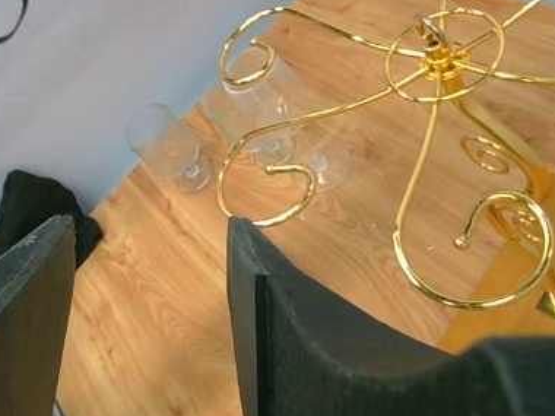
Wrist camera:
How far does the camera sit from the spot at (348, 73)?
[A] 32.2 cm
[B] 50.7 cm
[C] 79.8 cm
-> C
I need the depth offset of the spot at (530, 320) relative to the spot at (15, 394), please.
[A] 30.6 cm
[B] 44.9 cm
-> B
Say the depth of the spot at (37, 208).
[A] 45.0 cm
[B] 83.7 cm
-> B
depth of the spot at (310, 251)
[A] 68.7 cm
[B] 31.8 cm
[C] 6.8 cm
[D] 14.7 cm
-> A
